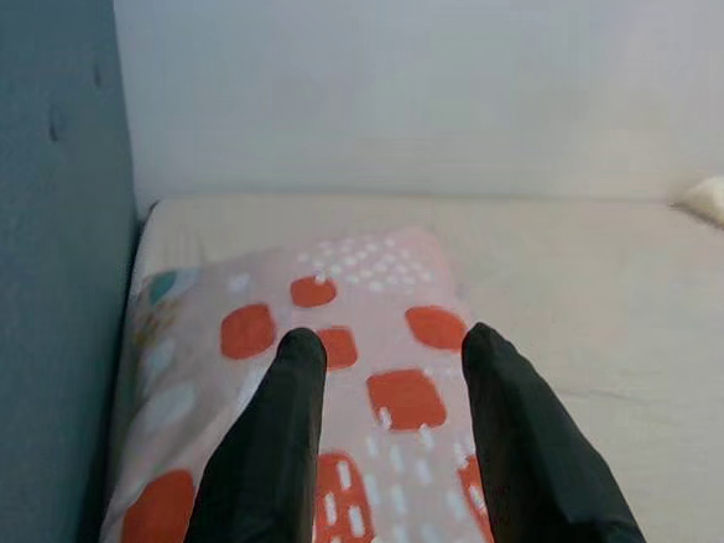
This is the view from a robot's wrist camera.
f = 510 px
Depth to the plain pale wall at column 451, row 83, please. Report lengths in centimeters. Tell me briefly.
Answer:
The depth of the plain pale wall at column 451, row 83 is 87.0 cm.
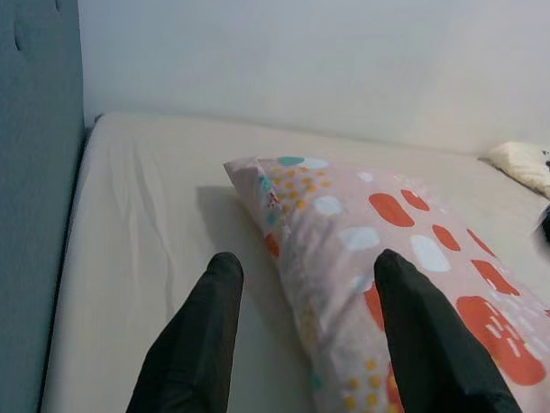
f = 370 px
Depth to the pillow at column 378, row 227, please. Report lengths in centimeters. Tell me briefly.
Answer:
The depth of the pillow at column 378, row 227 is 42.1 cm.
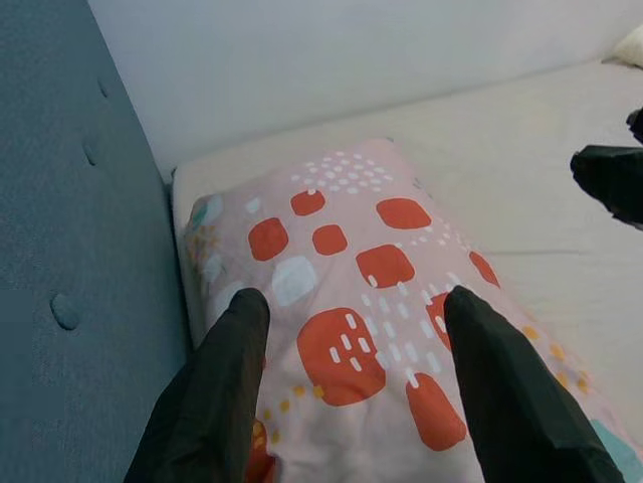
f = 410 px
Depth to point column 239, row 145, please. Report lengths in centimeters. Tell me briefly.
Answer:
The depth of point column 239, row 145 is 87.6 cm.
